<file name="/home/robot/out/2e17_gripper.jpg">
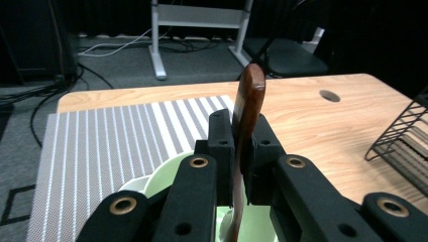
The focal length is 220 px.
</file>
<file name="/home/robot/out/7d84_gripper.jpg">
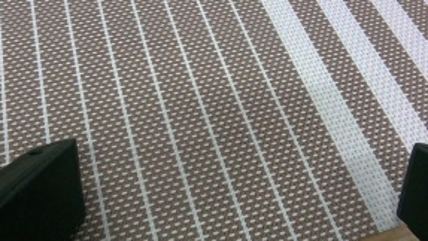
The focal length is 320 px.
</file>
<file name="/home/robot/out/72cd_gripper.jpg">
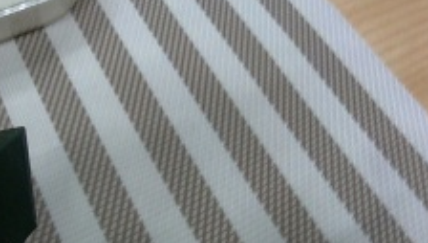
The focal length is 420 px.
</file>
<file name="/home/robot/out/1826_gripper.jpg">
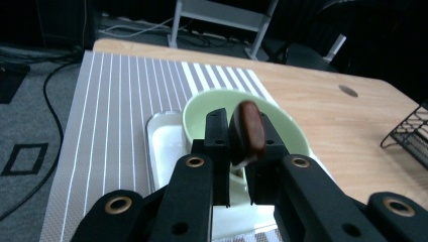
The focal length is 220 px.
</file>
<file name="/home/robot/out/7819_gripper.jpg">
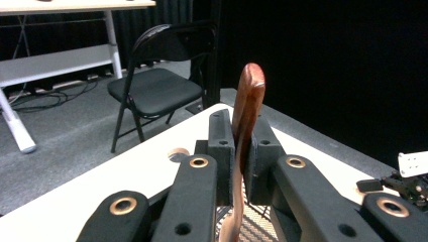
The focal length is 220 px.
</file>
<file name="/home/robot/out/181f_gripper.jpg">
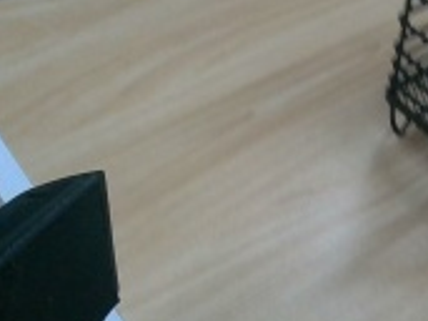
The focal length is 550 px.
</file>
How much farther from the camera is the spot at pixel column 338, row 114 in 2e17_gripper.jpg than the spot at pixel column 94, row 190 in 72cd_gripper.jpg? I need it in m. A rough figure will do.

0.34 m

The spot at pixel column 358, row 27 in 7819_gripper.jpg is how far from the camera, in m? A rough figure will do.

1.05 m

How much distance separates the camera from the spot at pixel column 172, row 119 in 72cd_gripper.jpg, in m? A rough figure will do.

0.14 m

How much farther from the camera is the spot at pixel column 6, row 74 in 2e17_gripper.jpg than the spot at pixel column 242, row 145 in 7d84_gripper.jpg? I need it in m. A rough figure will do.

1.10 m

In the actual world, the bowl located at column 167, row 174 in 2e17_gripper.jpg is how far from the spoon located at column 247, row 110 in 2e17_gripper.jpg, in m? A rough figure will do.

0.16 m

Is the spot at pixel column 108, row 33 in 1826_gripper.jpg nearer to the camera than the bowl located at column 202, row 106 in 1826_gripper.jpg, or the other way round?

the bowl located at column 202, row 106 in 1826_gripper.jpg

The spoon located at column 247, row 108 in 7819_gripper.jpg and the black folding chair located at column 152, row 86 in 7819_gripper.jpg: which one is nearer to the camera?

the spoon

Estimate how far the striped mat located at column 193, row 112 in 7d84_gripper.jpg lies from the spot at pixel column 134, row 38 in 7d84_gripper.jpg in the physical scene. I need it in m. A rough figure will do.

0.04 m

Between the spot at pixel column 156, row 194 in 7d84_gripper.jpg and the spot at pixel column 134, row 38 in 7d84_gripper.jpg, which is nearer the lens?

the spot at pixel column 156, row 194 in 7d84_gripper.jpg

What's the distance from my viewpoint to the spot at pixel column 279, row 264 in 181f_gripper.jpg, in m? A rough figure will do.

0.24 m

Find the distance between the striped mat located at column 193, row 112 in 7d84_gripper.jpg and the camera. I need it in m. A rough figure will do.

0.11 m

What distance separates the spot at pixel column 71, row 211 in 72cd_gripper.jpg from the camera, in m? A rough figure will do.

0.12 m

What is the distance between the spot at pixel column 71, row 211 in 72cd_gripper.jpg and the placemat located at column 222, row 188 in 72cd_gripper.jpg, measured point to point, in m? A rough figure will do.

0.05 m

